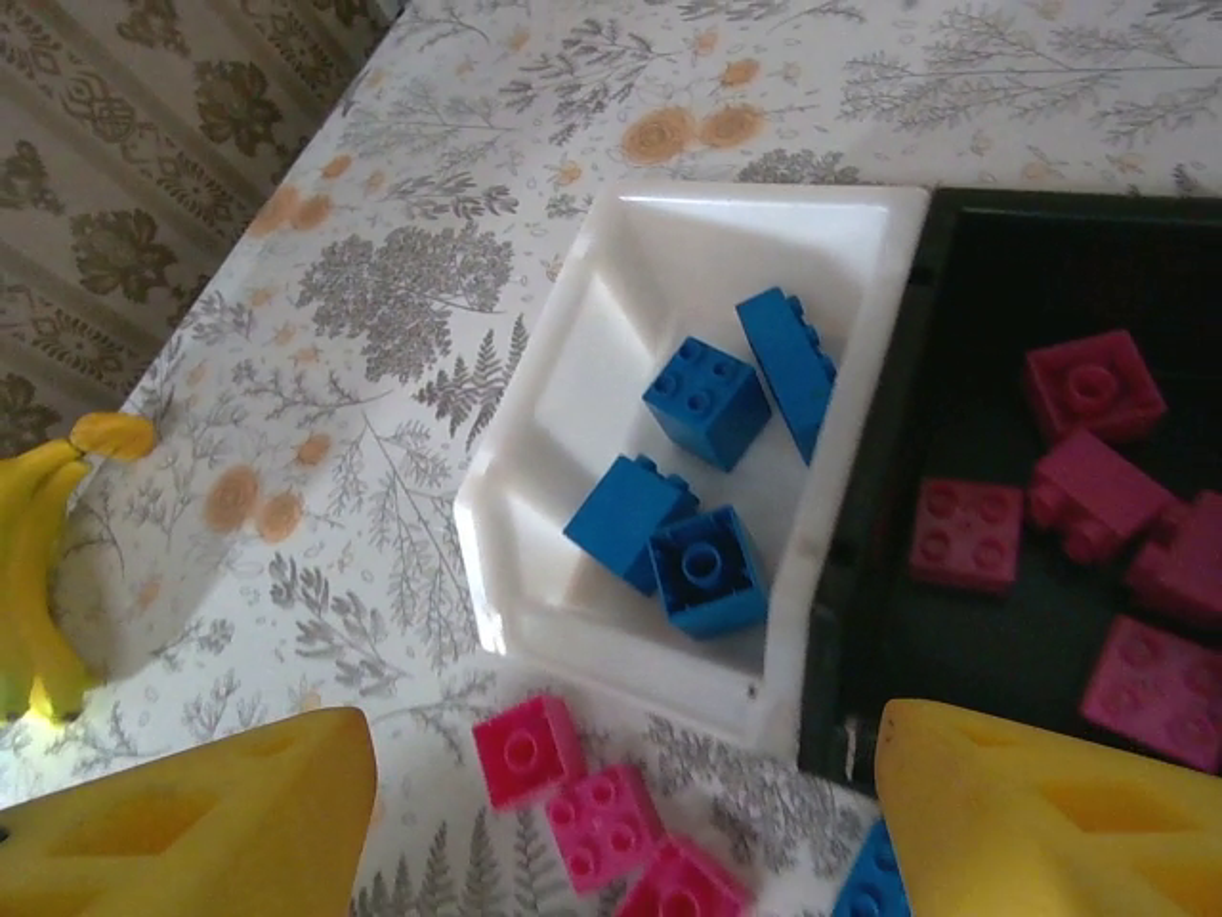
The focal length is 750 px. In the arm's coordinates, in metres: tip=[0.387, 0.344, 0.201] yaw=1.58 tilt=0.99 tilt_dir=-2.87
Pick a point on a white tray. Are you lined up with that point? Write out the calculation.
White tray: at (631, 287)
Going straight down, the gripper lands at: (824, 812)
Error right in the picture: about -0.042 m
Error up in the picture: about 0.192 m
Picture right, in the arm's axes = (cos(yaw), sin(yaw)) = (cos(1.58), sin(1.58)) = (-0.009, 1.000)
Picture up, in the arm's axes = (-sin(yaw), cos(yaw)) = (-1.000, -0.009)
Move = error right * picture right + error up * picture up = -0.042 * (-0.009, 1.000) + 0.192 * (-1.000, -0.009) = (-0.192, -0.044) m
Goal = tip + move = (0.387, 0.344) + (-0.192, -0.044) = (0.195, 0.300) m
Distance to move = sqrt((-0.192)^2 + (-0.044)^2) = 0.197 m
Lined up (within 0.02 m)? 0.197 >= 0.02, so no
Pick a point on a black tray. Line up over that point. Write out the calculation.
Black tray: at (984, 325)
Going straight down, the gripper lands at: (824, 812)
Error right in the picture: about 0.082 m
Error up in the picture: about 0.155 m
Picture right, in the arm's axes = (cos(yaw), sin(yaw)) = (cos(1.58), sin(1.58)) = (-0.009, 1.000)
Picture up, in the arm's axes = (-sin(yaw), cos(yaw)) = (-1.000, -0.009)
Move = error right * picture right + error up * picture up = 0.082 * (-0.009, 1.000) + 0.155 * (-1.000, -0.009) = (-0.156, 0.081) m
Goal = tip + move = (0.387, 0.344) + (-0.156, 0.081) = (0.231, 0.425) m
Distance to move = sqrt((-0.156)^2 + 0.081^2) = 0.176 m
Lined up to begin with (within 0.02 m)? 0.176 >= 0.02, so no
